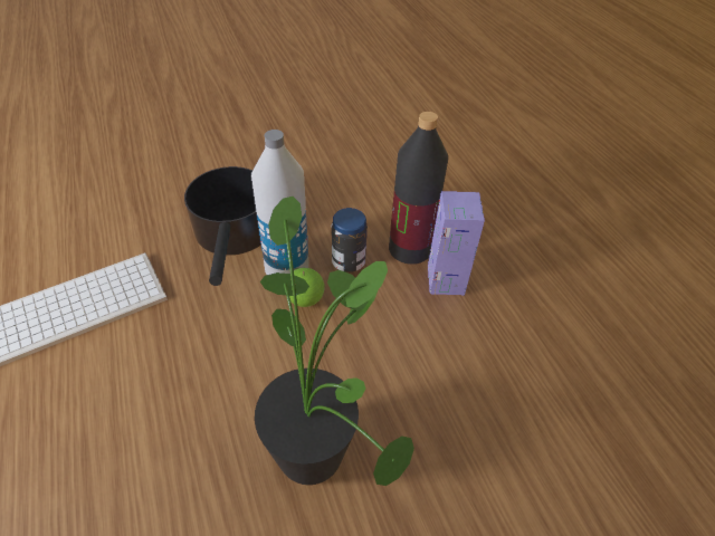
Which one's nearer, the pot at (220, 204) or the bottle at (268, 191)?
The bottle is closer.
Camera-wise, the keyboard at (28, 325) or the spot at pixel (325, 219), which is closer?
The nearer one is the keyboard at (28, 325).
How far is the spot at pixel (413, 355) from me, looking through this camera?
38.5 inches.
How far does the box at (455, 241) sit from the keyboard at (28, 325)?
30.3 inches
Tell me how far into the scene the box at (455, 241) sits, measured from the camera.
It's 38.0 inches away.
